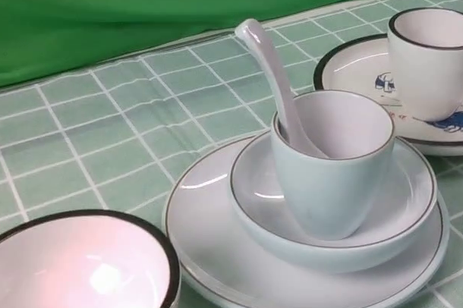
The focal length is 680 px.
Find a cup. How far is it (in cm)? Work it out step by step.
Position in the image: (438, 36)
Opposite edges: (438, 8), (438, 120)
Apparent size = 120 - 8 = 112 px
Physical size ≈ 9.2 cm
Depth = focal length × physical size / apparent size = 680 × 9.2 / 112 = 55.9 cm
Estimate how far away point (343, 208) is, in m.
0.402
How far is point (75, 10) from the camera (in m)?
0.617
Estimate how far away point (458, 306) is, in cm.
40.0
